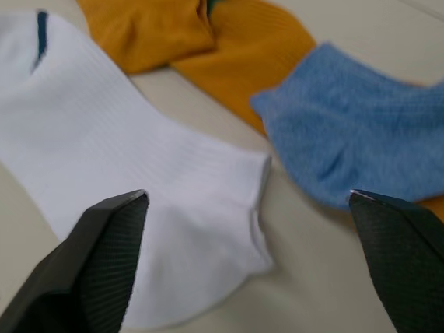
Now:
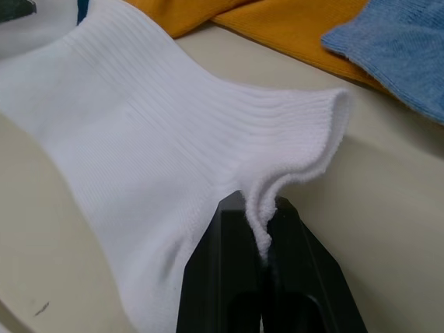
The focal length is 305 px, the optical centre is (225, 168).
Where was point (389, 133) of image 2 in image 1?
[286, 186]
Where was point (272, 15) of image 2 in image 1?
[216, 71]
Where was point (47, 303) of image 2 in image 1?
[0, 295]
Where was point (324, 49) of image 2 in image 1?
[250, 108]
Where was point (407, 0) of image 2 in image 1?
[316, 82]
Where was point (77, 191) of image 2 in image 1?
[34, 204]
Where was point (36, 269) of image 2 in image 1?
out of view
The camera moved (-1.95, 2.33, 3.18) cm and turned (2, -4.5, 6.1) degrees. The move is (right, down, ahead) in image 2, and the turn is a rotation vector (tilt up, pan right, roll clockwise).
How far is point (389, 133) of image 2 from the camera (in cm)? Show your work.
Same point in image 1: (286, 186)
Lens distortion: small
With the camera's turn undone = (286, 186) rotated by (-2, 4.5, -6.1) degrees = (314, 189)
Parallax in x = 314 - 389 = -75 px
Pixels from centre = 314 - 225 = 89 px
Depth = (focal length * move right - pixels from centre * move ahead) / parallax = (305 * (-1.95) - 89 * 3.18) / (-75) = (-594.75 - 283.02) / (-75) = -877.77 / (-75) = 11.7 cm
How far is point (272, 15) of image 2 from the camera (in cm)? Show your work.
Same point in image 1: (216, 71)
Lens distortion: small
With the camera's turn undone = (216, 71) rotated by (-2, 4.5, -6.1) degrees = (230, 83)
Parallax in y = 83 - 15 = 68 px
Pixels from centre = 83 - 168 = -85 px
Depth = (focal length * move down - pixels from centre * move ahead) / parallax = (305 * 2.33 - (-85) * 3.18) / 68 = (710.65 - (-270.3)) / 68 = 980.95 / 68 = 14.4 cm
